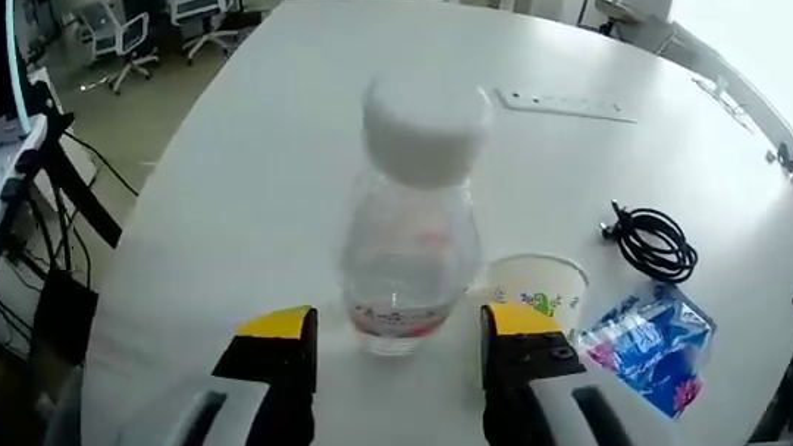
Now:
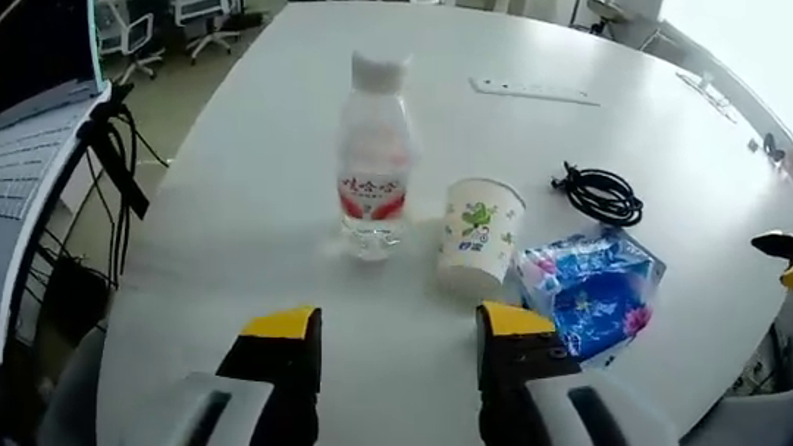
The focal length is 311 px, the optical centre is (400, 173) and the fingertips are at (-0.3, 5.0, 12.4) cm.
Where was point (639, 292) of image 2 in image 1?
[692, 364]
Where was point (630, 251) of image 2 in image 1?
[686, 316]
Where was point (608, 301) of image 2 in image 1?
[661, 377]
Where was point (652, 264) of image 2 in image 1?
[709, 333]
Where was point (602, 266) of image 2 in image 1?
[661, 342]
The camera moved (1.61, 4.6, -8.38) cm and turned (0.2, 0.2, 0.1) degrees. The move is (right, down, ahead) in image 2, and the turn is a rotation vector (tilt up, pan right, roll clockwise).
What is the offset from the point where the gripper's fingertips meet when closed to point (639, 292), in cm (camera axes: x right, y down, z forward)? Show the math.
Same point in image 1: (692, 364)
Lens distortion: too large to triangulate
Depth by eye ≈ 21.4 cm
Right of the camera ≈ 22.8 cm
Down from the camera ≈ 11.3 cm
Offset = (right, down, depth) − fingertips = (22.8, 11.3, 21.4) − (-0.3, 5.0, 12.4) = (23.1, 6.3, 9.0) cm
Between the fingers? no
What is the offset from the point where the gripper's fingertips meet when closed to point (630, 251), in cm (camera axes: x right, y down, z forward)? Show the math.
Same point in image 1: (686, 316)
Lens distortion: too large to triangulate
Depth by eye ≈ 24.2 cm
Right of the camera ≈ 23.2 cm
Down from the camera ≈ 7.8 cm
Offset = (right, down, depth) − fingertips = (23.2, 7.8, 24.2) − (-0.3, 5.0, 12.4) = (23.5, 2.8, 11.8) cm
Between the fingers? no
